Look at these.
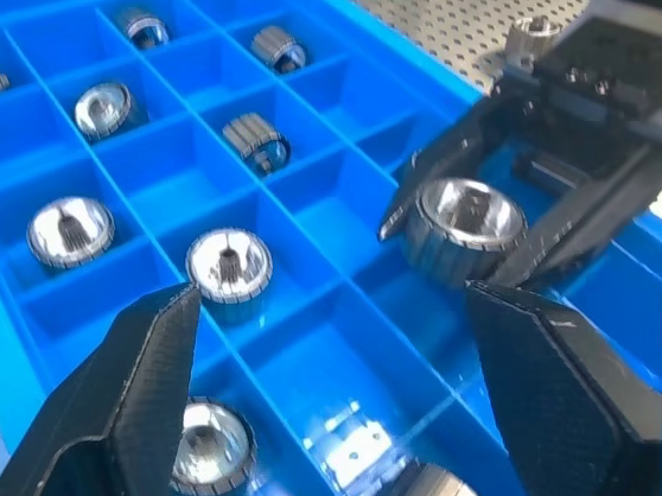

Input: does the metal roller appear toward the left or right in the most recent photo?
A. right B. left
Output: A
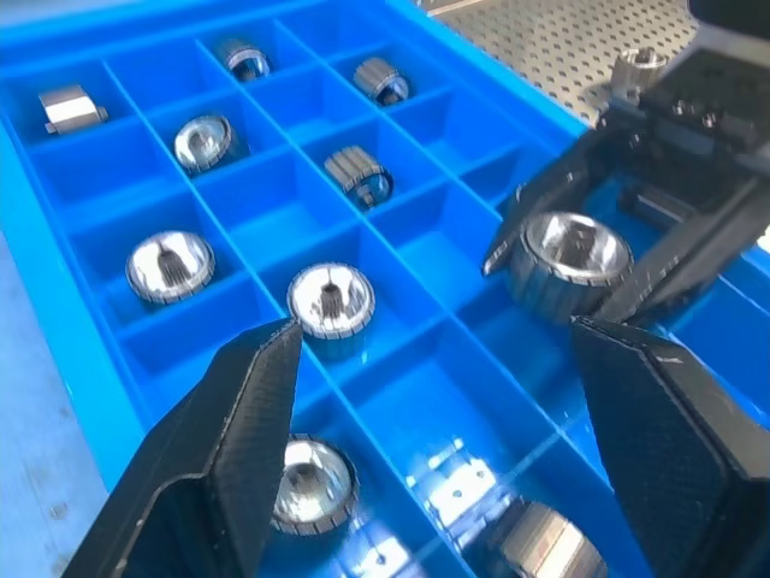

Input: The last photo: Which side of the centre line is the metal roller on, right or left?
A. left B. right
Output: B
